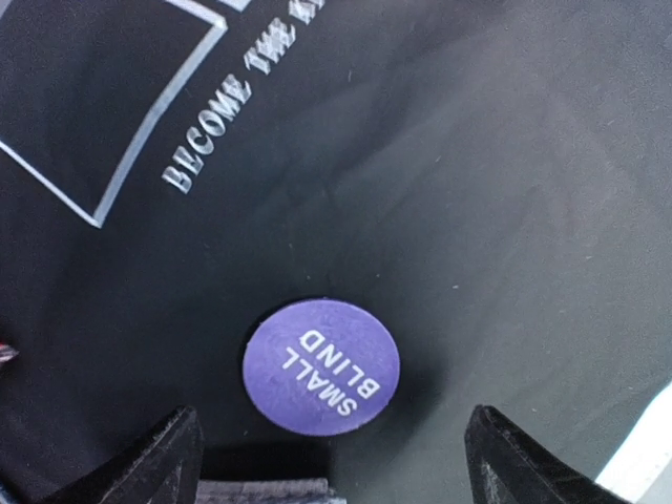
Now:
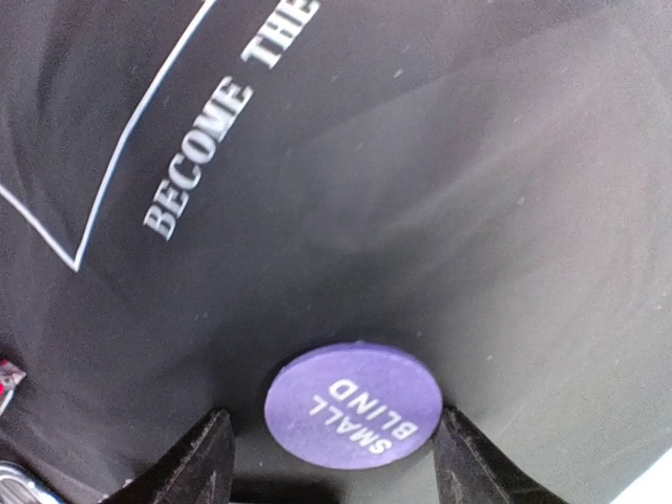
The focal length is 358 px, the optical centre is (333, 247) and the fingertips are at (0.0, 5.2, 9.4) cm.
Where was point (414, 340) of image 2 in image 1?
[371, 290]
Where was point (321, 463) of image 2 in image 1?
[294, 428]
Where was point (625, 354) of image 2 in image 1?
[567, 304]
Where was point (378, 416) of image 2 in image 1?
[343, 370]
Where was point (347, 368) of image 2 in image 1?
[315, 317]
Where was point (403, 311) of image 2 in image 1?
[361, 262]
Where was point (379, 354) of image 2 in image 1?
[342, 304]
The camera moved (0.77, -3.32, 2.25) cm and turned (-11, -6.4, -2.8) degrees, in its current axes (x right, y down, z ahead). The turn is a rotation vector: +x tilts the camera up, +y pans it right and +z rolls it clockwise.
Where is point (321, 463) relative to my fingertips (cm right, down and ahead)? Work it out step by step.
In image 1: (294, 428)
Lens distortion: too large to triangulate
Depth: about 9.2 cm
Right of the camera: about -0.3 cm
Down from the camera: about 6.4 cm
From the fingertips = (right, down, depth) - fingertips = (-0.3, 6.4, 9.2) - (0.0, 5.2, 9.4) = (-0.3, 1.2, -0.2) cm
Is that point where the fingertips would close? maybe
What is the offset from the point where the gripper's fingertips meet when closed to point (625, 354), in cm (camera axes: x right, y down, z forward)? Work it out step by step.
In image 1: (567, 304)
Lens distortion: too large to triangulate
Depth: about 8.3 cm
Right of the camera: about 9.1 cm
Down from the camera: about 3.3 cm
From the fingertips = (right, down, depth) - fingertips = (9.1, 3.3, 8.3) - (0.0, 5.2, 9.4) = (9.1, -1.9, -1.1) cm
Is that point where the fingertips would close? no
